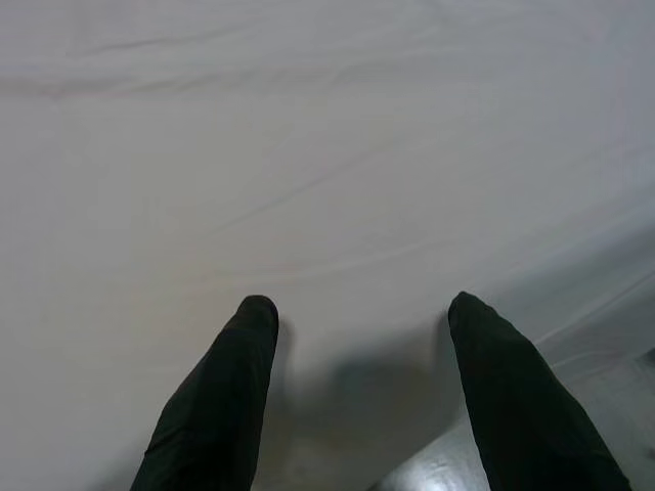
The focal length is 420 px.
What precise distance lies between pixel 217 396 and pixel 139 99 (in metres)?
0.188

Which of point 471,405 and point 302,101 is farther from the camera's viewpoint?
point 302,101

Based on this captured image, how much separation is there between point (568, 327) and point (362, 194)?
0.301 feet

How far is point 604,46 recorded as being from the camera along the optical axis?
0.187 metres

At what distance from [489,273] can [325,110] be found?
10.0 centimetres

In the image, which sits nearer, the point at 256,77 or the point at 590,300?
the point at 590,300

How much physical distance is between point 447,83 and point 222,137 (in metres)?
0.103

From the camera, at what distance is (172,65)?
218 mm

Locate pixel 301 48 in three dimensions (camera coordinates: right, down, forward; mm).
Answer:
(-15, -98, 211)

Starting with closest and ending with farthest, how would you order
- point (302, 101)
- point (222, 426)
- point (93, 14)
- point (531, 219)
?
point (222, 426)
point (531, 219)
point (302, 101)
point (93, 14)

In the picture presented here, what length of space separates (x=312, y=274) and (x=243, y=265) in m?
0.026

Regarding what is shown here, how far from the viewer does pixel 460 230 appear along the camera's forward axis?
152 millimetres

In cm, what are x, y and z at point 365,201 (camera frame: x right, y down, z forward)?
(1.3, -1.7, 16.1)

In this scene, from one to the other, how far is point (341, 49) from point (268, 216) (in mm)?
100

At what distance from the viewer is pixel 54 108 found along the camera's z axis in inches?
8.53

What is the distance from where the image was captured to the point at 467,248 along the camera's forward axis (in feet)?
0.488

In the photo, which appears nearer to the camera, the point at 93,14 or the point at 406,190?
the point at 406,190

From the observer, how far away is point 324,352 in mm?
137

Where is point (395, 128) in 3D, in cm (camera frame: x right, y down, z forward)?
(2.7, -4.9, 17.8)

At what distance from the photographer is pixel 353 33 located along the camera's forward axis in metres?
0.211

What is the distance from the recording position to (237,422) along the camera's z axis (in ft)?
0.219

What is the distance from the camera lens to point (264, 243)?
0.158m

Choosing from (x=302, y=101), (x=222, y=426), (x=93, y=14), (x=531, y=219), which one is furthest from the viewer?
(x=93, y=14)
